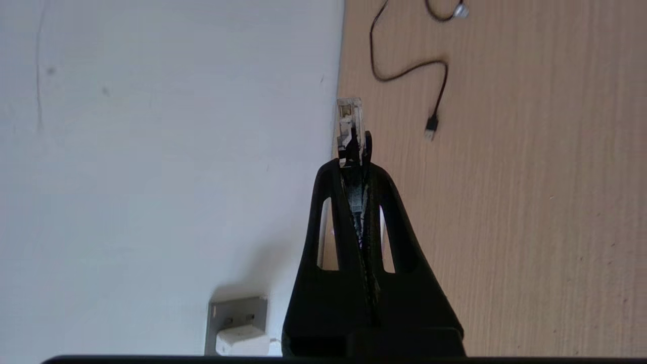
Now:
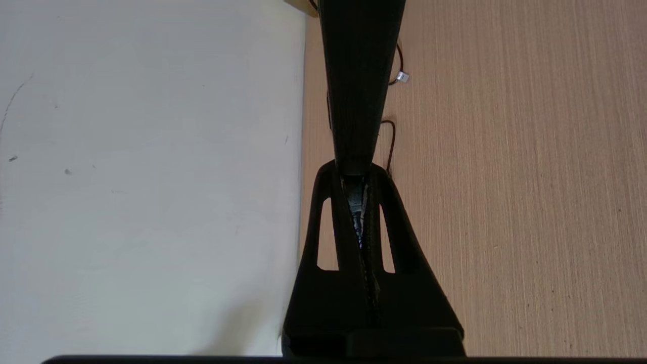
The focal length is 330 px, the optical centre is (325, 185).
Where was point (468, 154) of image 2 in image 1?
[531, 99]
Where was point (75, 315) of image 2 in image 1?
[113, 237]
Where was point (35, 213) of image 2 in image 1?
[72, 132]
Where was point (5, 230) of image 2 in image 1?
[45, 146]
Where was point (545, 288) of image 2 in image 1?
[604, 243]
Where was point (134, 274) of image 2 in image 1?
[168, 203]
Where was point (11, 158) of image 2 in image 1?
[49, 70]
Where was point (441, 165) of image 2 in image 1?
[497, 111]
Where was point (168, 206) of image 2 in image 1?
[202, 137]
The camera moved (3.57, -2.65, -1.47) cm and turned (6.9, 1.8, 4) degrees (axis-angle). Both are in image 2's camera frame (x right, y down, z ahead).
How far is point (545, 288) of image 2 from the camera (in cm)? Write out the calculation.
Match in image 1: (604, 243)
Lens distortion: small
Corrected for the turn = (604, 243) rotated by (-6.9, -1.8, -4) degrees = (598, 263)
Parallax in x = 598 − 545 = 53 px
Pixels from centre = 598 − 325 = 273 px
Depth = (focal length × move right − pixels from centre × move ahead) / parallax = (330 × 3.57 − 273 × (-1.47)) / 53 = (1178.1 − (-401.31)) / 53 = 1579.41 / 53 = 29.8 cm
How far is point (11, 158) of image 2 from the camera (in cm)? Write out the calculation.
Match in image 1: (49, 70)
Lens distortion: small
Corrected for the turn = (49, 70) rotated by (-6.9, -1.8, -4) degrees = (34, 130)
Parallax in y = 130 − 158 = -28 px
Pixels from centre = 130 − 185 = -55 px
Depth = (focal length × move down − pixels from centre × move ahead) / parallax = (330 × (-2.65) − (-55) × (-1.47)) / (-28) = (-874.5 − 80.85) / (-28) = -955.35 / (-28) = 34.1 cm
